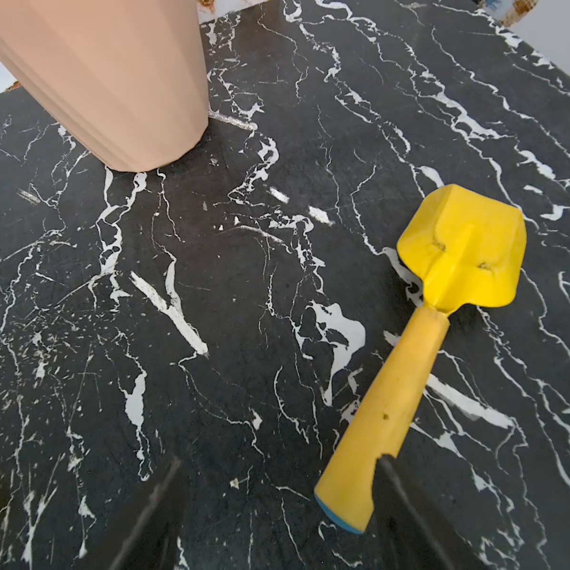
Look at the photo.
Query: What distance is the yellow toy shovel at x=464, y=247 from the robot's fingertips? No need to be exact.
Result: 15 centimetres
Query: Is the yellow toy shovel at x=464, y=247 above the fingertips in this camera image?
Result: yes
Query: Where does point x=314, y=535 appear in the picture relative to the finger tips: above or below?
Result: below
